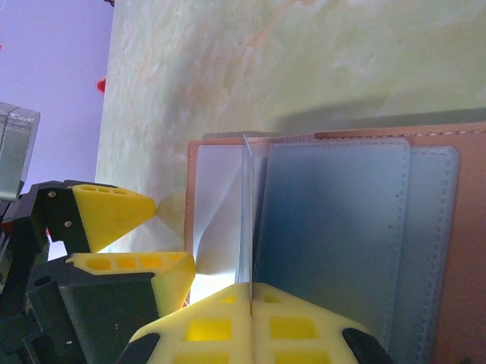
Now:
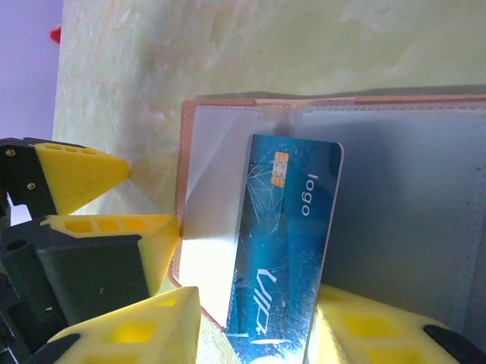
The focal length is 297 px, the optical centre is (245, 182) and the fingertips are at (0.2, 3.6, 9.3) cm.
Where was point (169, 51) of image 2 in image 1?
[190, 97]
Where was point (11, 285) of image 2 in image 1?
[36, 319]
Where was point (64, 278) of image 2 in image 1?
[82, 314]
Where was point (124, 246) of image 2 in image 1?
[138, 284]
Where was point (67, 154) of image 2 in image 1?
[99, 194]
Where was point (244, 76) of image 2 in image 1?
[252, 118]
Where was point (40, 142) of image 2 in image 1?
[77, 183]
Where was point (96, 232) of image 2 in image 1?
[114, 269]
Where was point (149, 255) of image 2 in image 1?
[163, 292]
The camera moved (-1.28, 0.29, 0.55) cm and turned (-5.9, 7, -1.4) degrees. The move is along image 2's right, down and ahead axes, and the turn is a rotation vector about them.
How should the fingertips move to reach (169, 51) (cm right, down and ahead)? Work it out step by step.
Match in image 1: (190, 97)
Lens distortion: small
With the camera's turn undone = (190, 97) rotated by (5.9, -7, 1.4) degrees = (151, 58)
Disparity in x = 151 - 169 = -18 px
Pixels from centre = 151 - 245 = -94 px
Depth = (focal length * move right - pixels from centre * move ahead) / disparity = (297 * (-1.28) - (-94) * 0.55) / (-18) = (-380.16 - (-51.7)) / (-18) = -328.46 / (-18) = 18.2 cm
Right of the camera = (x - centre x) * depth / focal length = (169 - 245) * 18.2 / 297 = -4.7 cm
Down from the camera = (y - centre y) * depth / focal length = (51 - 182) * 18.2 / 297 = -8.0 cm
From the fingertips = (right, down, depth) - fingertips = (-4.7, -8.0, 18.2) - (0.2, 3.6, 9.3) = (-4.9, -11.6, 8.9) cm
Between the fingers? no
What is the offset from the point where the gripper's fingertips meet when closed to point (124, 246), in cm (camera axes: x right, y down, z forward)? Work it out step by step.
Match in image 1: (138, 284)
Lens distortion: small
With the camera's turn undone = (138, 284) rotated by (5.9, -7, 1.4) degrees = (97, 252)
Disparity in x = 97 - 124 = -27 px
Pixels from centre = 97 - 245 = -148 px
Depth = (focal length * move right - pixels from centre * move ahead) / disparity = (297 * (-1.28) - (-148) * 0.55) / (-27) = (-380.16 - (-81.4)) / (-27) = -298.76 / (-27) = 11.1 cm
Right of the camera = (x - centre x) * depth / focal length = (124 - 245) * 11.1 / 297 = -4.5 cm
Down from the camera = (y - centre y) * depth / focal length = (246 - 182) * 11.1 / 297 = 2.4 cm
From the fingertips = (right, down, depth) - fingertips = (-4.5, 2.4, 11.1) - (0.2, 3.6, 9.3) = (-4.7, -1.2, 1.8) cm
Between the fingers? no
